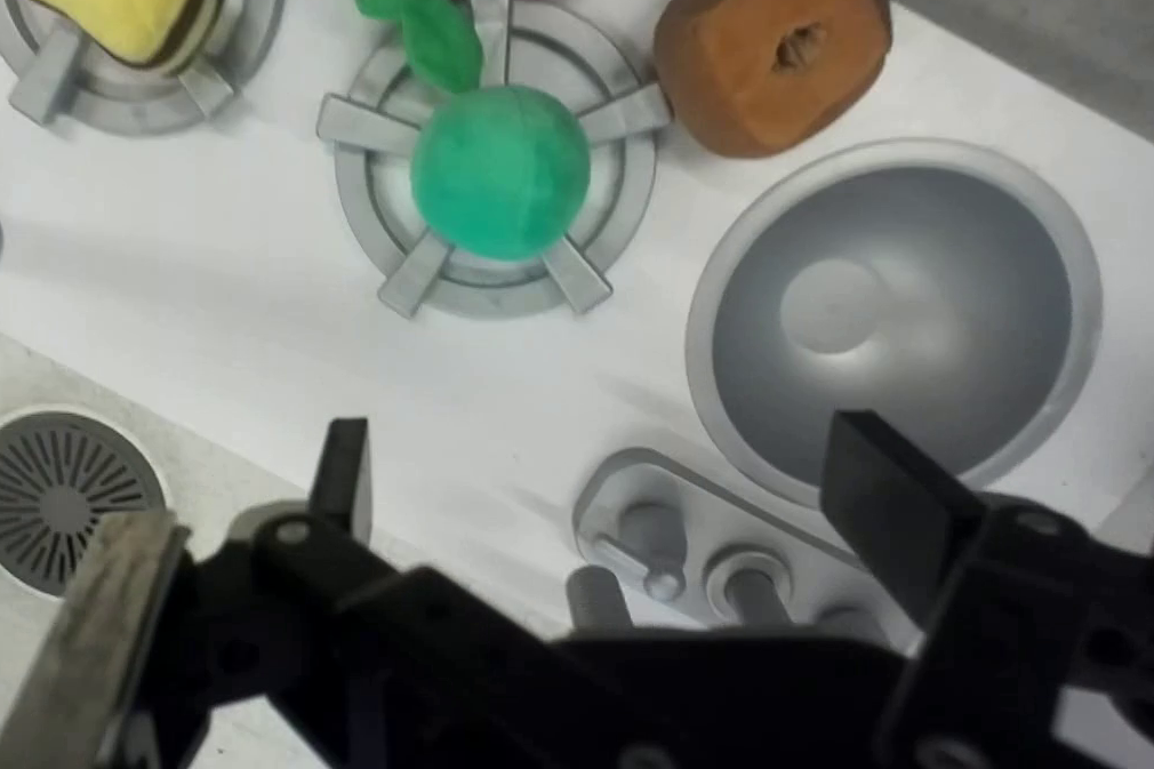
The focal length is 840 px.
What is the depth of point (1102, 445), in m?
0.367
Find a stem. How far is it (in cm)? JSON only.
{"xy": [754, 600], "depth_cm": 37.1}
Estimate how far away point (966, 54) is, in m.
0.335
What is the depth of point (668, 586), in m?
0.338
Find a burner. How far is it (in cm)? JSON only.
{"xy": [498, 298], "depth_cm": 37.4}
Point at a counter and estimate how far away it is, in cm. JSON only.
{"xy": [213, 301], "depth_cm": 39.9}
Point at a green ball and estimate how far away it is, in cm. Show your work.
Pixel: (501, 173)
Edges: (416, 143), (584, 199)
Span in pixels = √((584 - 416)² + (199 - 143)²) = 177 px
Real span ≈ 6.7 cm
Depth = focal length · real span / span in pixels = 840 · 6.7 / 177 = 31.8 cm
